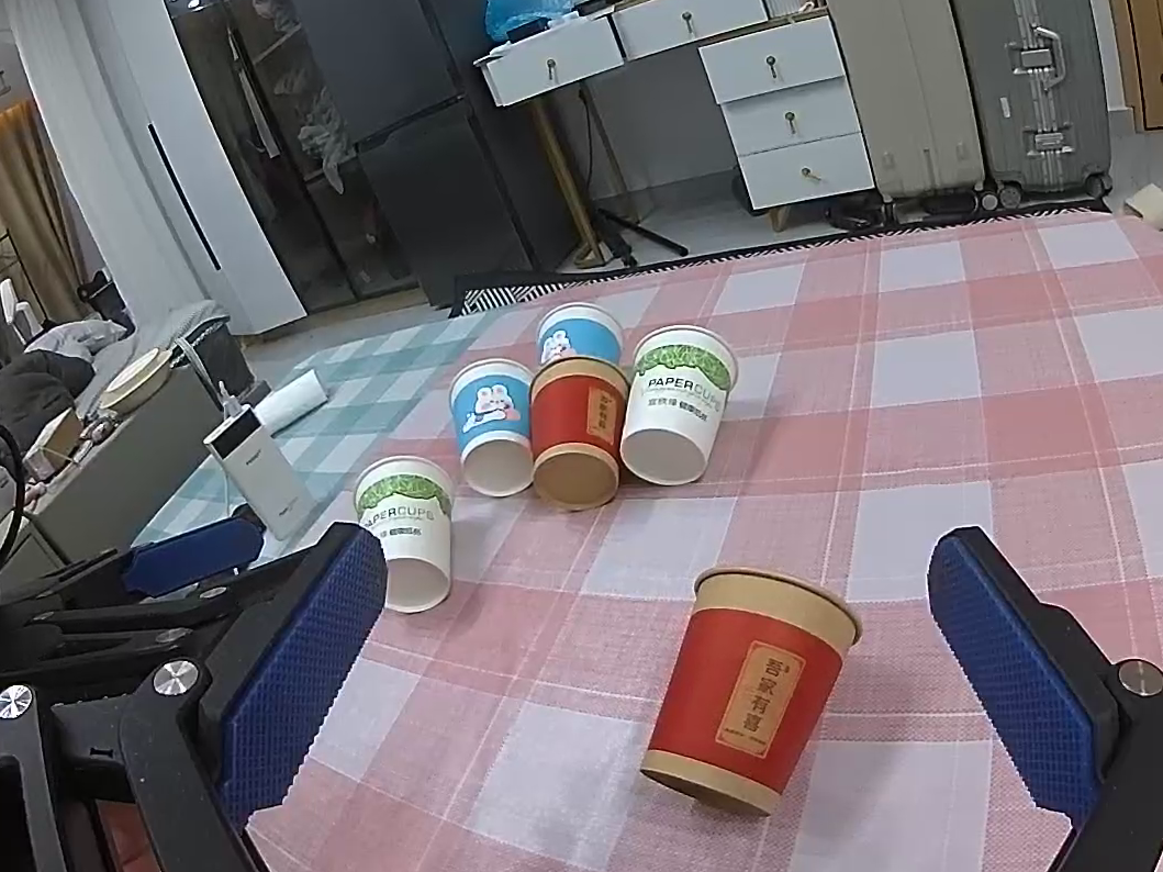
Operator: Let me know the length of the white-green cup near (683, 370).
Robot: About 103 millimeters
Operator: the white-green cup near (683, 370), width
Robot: About 59 millimeters
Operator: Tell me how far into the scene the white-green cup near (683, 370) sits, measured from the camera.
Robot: About 421 millimeters
